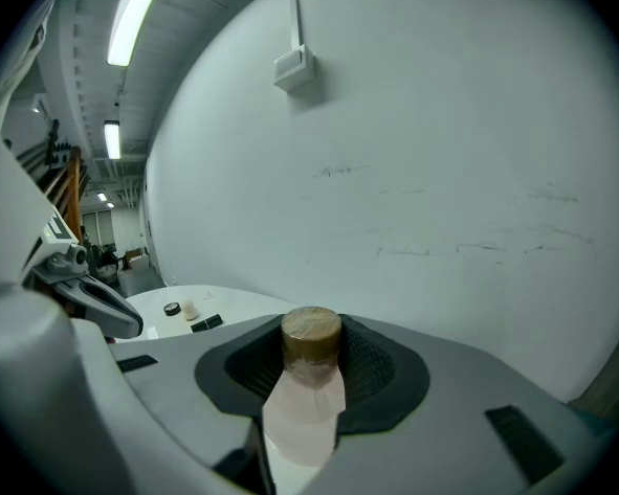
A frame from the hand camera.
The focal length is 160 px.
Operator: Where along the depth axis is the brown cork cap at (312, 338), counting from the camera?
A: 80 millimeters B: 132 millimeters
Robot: A
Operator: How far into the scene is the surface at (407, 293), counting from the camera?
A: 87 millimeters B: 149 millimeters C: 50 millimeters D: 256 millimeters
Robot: D
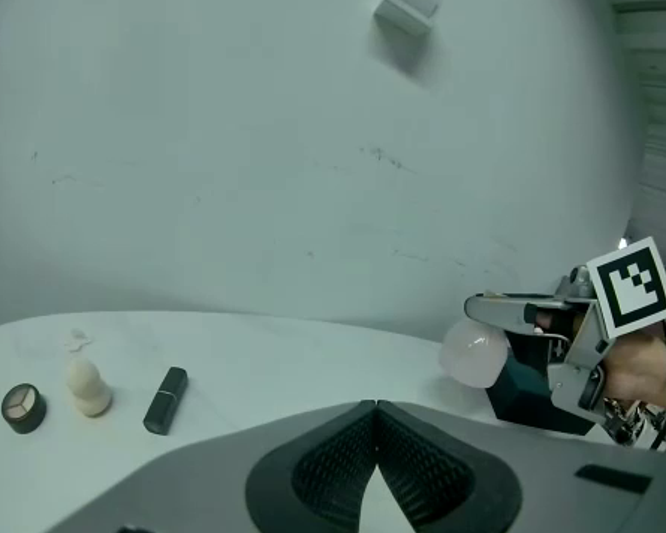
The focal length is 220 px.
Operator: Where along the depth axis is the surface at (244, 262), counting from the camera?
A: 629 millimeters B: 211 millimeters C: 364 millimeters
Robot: C
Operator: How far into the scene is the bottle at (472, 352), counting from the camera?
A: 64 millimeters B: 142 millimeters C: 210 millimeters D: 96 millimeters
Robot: C
